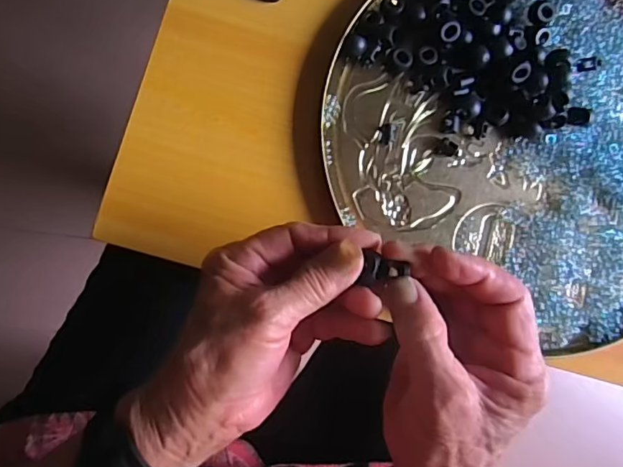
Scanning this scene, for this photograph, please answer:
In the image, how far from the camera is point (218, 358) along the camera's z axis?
24.2cm

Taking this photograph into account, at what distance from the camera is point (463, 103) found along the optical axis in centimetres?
36.4

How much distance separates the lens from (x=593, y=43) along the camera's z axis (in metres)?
0.39

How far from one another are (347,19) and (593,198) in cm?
21.8

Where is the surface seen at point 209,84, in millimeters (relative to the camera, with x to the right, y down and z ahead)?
(-72, -105, 343)

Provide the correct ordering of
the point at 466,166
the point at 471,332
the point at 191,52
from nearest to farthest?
the point at 471,332 → the point at 191,52 → the point at 466,166

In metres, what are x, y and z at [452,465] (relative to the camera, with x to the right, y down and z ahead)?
(0.064, 0.107, 0.256)

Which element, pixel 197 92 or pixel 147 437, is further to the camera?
pixel 197 92

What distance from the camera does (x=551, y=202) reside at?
0.38m

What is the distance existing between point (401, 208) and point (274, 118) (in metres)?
0.11

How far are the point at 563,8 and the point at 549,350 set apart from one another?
0.25 m

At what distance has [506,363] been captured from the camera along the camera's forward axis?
0.26m

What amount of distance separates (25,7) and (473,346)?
0.93 meters

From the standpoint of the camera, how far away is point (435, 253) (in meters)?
0.26

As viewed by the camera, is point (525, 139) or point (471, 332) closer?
point (471, 332)

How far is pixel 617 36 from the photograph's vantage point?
1.290 ft

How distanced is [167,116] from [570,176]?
0.29 meters

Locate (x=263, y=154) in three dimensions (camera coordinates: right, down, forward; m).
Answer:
(-0.035, -0.056, 0.351)

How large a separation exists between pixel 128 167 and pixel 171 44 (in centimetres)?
9.1

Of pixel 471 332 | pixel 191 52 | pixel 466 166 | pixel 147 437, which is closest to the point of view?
pixel 147 437

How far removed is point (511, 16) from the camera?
361mm

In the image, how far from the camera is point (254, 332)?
24.3 cm
